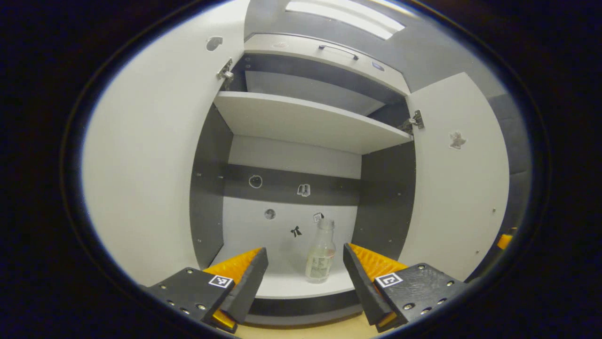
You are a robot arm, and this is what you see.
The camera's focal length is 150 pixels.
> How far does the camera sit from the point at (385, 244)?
362 millimeters or so.
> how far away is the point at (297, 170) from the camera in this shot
It's about 507 millimeters away.
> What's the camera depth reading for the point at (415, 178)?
About 310 millimeters from the camera.
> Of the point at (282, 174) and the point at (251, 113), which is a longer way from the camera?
That would be the point at (282, 174).
